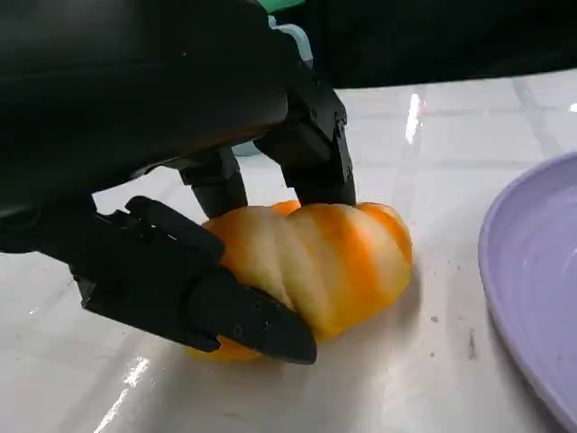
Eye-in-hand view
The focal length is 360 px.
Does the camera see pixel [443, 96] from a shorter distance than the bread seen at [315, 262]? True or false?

False

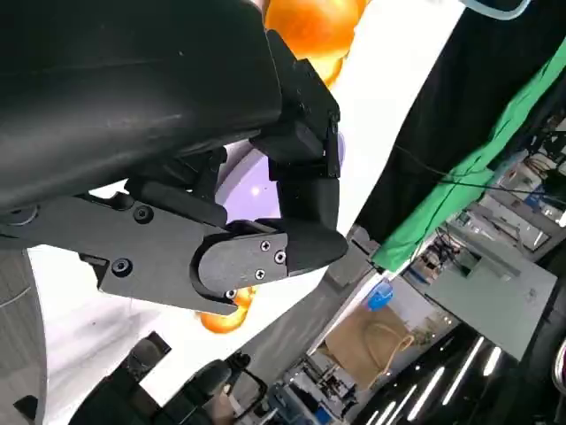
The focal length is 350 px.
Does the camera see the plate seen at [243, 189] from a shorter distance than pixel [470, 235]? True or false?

True

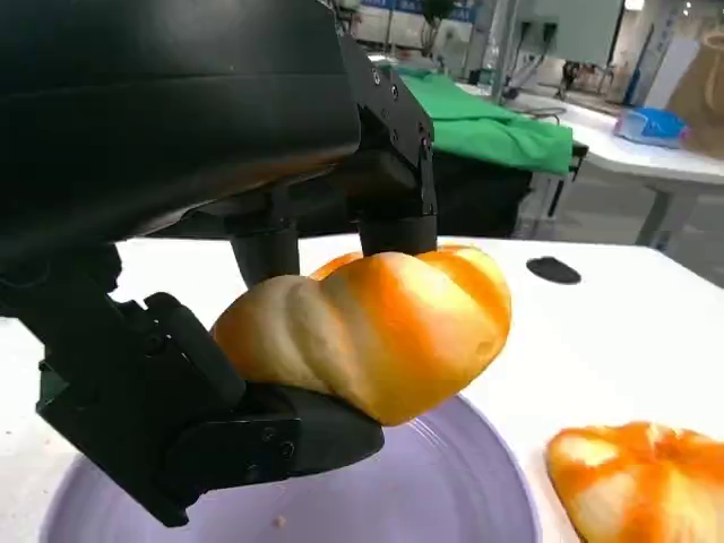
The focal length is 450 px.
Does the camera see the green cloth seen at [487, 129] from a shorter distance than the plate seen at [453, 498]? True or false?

False

